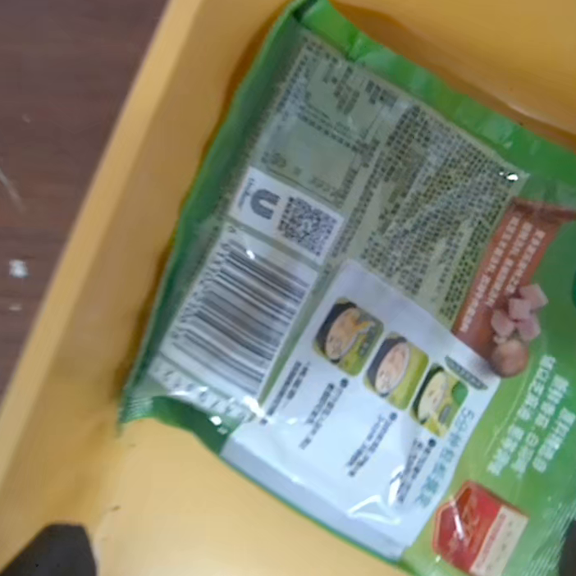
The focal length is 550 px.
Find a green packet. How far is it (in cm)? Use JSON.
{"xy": [441, 319], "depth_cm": 16.8}
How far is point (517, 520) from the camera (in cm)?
17.1
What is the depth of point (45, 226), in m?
0.174
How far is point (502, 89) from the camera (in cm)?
17.9
